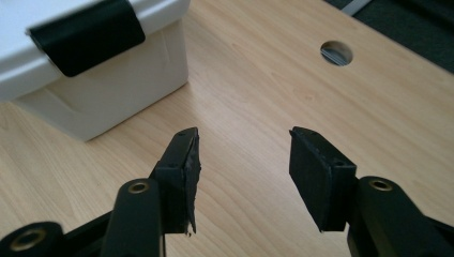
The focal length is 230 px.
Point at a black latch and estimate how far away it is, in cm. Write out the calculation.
Location: (80, 40)
Endpoints: (47, 54), (135, 14)
Apparent size = √((135 - 47)² + (54 - 14)²) = 97 px
True size ≈ 6.5 cm
Distance = focal length × true size / apparent size = 230 × 6.5 / 97 = 15.4 cm
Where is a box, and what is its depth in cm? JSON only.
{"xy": [82, 89], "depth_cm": 20.7}
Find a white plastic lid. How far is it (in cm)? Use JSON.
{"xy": [29, 72], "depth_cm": 16.0}
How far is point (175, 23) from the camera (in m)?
0.218
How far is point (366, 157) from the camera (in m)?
0.280
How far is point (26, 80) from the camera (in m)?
0.164
